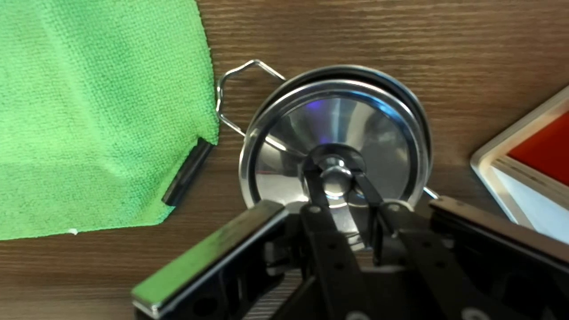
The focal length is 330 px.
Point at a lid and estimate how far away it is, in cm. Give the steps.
Position in the image: (336, 111)
Edges: (244, 143), (426, 141)
Apparent size = sqrt((426 - 244)**2 + (143 - 141)**2) = 182 px
True size ~ 9.7 cm
Depth = focal length * true size / apparent size = 330 * 9.7 / 182 = 17.6 cm
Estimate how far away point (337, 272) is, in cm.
9.2
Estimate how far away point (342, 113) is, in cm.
16.8
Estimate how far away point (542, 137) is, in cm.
18.7
